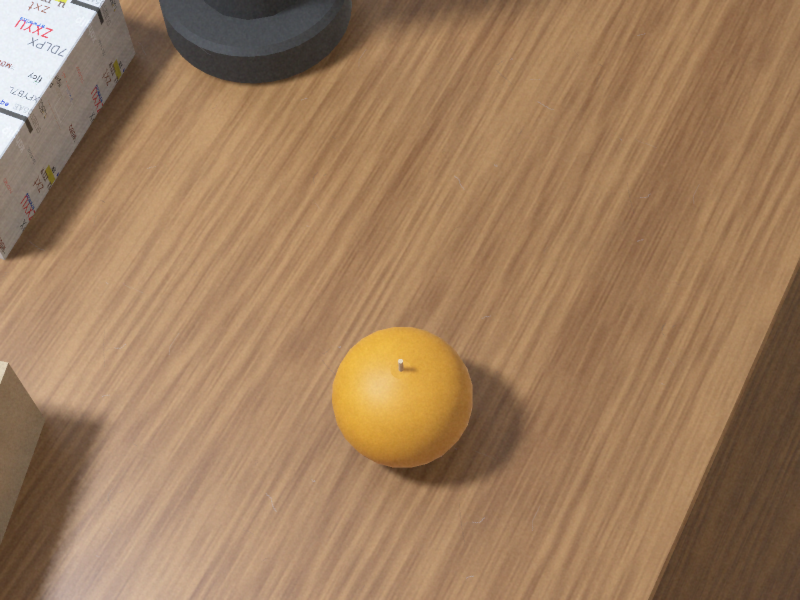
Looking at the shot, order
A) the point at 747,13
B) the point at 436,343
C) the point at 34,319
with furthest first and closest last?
the point at 747,13, the point at 34,319, the point at 436,343

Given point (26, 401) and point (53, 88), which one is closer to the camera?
point (26, 401)

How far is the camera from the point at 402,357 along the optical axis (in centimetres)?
70.1

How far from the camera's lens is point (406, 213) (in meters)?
0.82

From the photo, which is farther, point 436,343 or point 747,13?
point 747,13

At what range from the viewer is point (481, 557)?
0.72 metres

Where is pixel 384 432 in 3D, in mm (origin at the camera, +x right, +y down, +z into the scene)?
(-8, 67, 696)

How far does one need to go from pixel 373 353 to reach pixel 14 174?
24.4 cm

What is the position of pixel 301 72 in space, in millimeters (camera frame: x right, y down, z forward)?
(-62, -144, 867)

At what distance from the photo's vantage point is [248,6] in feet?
2.75

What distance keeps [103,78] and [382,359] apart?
28.4 centimetres

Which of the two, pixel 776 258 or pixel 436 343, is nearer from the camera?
pixel 436 343

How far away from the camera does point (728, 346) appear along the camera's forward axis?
0.78m

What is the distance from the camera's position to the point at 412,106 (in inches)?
33.76

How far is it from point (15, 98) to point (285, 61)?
166 millimetres

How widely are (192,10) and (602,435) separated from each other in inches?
14.31

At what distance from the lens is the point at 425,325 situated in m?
0.79

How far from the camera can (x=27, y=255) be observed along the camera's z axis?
81.4 centimetres

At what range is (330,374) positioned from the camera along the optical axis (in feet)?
2.54

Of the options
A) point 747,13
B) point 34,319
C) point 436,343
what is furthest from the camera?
point 747,13

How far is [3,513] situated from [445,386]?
245 millimetres

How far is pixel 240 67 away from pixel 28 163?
143 millimetres

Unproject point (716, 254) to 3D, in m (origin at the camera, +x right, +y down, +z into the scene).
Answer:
(0.185, -0.027, 0.803)
